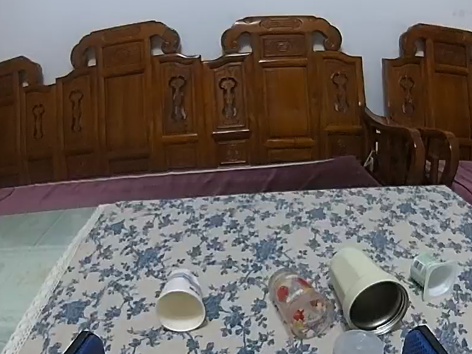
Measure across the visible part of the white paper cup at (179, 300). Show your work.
Real size ≈ 6.7 cm
Edge pixels: (156, 305), (202, 296)
Size in pixels = sqrt((202 - 156)^2 + (305 - 296)^2) = 47 px
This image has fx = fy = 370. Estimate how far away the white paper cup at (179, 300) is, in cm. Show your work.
Depth = focal length * real size / size in pixels = 370 * 6.7 / 47 = 52.7 cm
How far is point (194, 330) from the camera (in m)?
0.522
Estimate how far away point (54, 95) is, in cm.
149.9
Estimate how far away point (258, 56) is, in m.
1.488
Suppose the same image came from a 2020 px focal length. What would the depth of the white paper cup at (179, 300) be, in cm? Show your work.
Depth = focal length * real size / size in pixels = 2020 * 6.7 / 47 = 288.0 cm
